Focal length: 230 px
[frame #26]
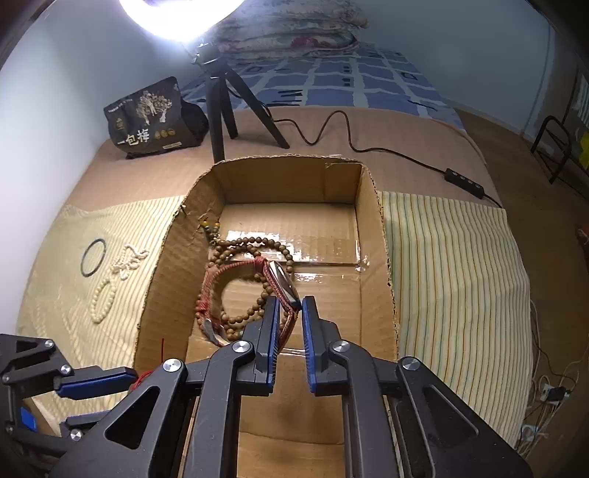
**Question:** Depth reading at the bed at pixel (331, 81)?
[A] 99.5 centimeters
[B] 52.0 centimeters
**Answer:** B

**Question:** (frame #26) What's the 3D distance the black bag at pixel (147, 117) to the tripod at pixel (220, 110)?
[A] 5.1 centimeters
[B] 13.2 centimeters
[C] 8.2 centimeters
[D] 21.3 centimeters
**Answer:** D

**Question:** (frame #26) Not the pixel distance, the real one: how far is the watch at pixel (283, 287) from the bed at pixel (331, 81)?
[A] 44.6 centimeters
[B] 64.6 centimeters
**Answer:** B

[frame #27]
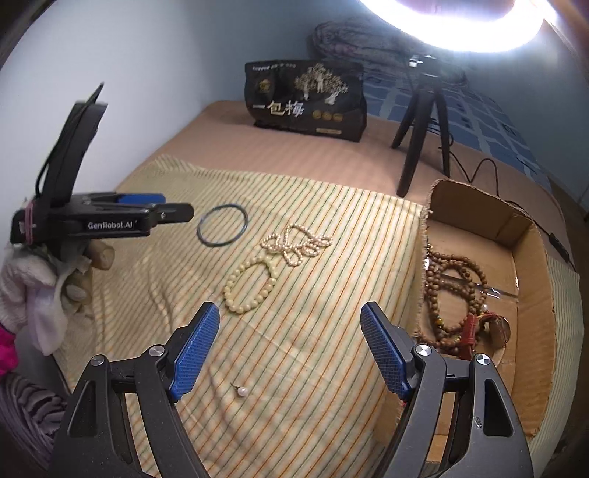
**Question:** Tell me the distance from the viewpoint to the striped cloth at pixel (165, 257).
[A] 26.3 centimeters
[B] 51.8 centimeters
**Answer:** A

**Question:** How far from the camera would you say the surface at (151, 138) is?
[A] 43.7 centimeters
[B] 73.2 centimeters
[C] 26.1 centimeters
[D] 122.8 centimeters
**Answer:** A

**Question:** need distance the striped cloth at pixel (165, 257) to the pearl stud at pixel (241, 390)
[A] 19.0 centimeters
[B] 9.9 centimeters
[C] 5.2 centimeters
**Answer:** A

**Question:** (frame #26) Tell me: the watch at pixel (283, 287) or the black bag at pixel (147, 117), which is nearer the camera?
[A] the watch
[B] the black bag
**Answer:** A

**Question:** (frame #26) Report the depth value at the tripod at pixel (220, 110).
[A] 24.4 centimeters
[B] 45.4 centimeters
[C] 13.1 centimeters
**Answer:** A

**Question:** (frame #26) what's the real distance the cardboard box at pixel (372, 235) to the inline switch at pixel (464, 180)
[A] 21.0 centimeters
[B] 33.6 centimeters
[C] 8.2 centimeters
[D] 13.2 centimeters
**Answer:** A

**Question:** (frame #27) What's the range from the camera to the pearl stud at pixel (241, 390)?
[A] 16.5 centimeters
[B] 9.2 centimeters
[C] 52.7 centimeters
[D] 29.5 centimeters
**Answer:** A

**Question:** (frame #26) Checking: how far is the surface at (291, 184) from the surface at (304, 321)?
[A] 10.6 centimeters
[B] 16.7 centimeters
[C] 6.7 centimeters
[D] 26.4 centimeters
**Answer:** B

